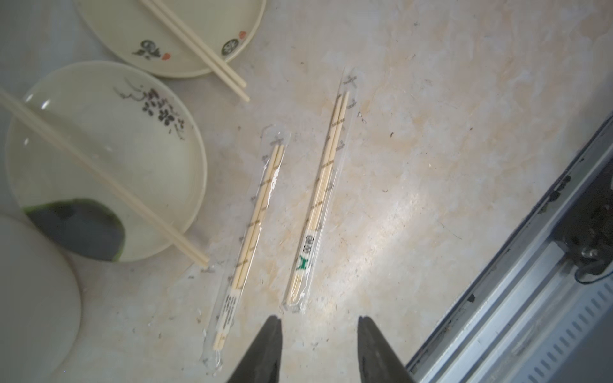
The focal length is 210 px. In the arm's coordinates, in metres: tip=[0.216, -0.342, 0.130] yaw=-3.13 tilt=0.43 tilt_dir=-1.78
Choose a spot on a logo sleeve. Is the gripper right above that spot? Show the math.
Logo sleeve: at (305, 253)
Where the gripper would land: (301, 252)
Error right in the picture ≈ 0.003 m
Error up in the picture ≈ -0.001 m
Picture right, in the arm's axes = (cos(yaw), sin(yaw)) = (cos(-3.13), sin(-3.13)) = (-1.000, -0.012)
Picture up, in the arm's axes = (-sin(yaw), cos(yaw)) = (0.012, -1.000)
Move = error right × picture right + error up × picture up = 0.003 × (-1.000, -0.012) + (-0.001) × (0.012, -1.000) = (-0.003, 0.001) m
New position = tip + move = (0.216, -0.342) + (-0.003, 0.001) = (0.213, -0.341) m
Length of the move = √((-0.003)² + 0.001²) = 0.003 m
Lined up (within 0.02 m)? 0.003 < 0.02, so yes
